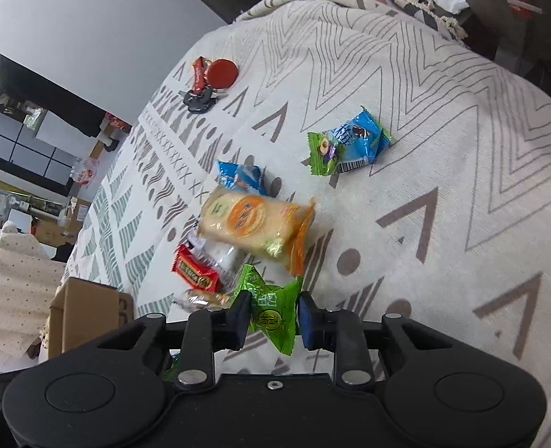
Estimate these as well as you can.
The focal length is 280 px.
Prompt: Can you tell if the bright green packet near column 273, row 307 is more than 60 mm away from the camera? Write 1 for yes and 0 for no.
Response: 1

Prompt: Along the optical axis, what's the offset from the surface at column 510, row 261 to the yellow-and-orange biscuit pack near column 252, row 223?
Response: 69 mm.

Prompt: Is the blue-and-green sweet near column 349, row 142 more remote from the camera than the surface at column 211, row 255? Write 1 for yes and 0 for no.
Response: 0

